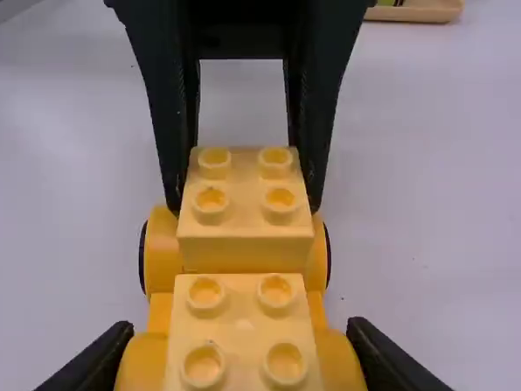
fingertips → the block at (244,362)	0.025 m.
